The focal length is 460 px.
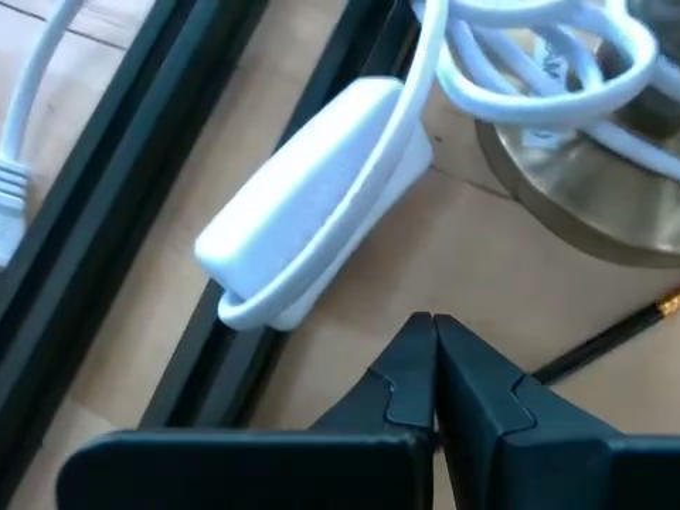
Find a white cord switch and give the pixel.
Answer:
[313, 213]

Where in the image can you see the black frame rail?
[143,213]

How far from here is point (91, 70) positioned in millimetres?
148

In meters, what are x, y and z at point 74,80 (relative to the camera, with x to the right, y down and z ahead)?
(-0.081, -0.054, 0.149)

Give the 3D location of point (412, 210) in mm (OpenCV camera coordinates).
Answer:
(22, -13, 135)

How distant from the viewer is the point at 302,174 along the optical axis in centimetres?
8.5

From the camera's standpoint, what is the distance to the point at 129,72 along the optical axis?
12.9cm

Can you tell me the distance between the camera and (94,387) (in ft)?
0.43

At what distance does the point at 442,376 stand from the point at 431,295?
0.160ft

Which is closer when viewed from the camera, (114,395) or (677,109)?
(677,109)

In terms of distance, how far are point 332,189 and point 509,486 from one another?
0.06m

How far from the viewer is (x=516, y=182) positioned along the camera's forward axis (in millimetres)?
118

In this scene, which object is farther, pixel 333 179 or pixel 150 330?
pixel 150 330

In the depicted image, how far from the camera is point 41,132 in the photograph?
147 mm

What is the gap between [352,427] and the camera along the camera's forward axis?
0.190 feet

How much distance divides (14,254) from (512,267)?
0.13 metres

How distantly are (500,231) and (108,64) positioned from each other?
129 millimetres

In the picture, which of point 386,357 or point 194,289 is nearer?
point 386,357

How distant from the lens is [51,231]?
0.12m
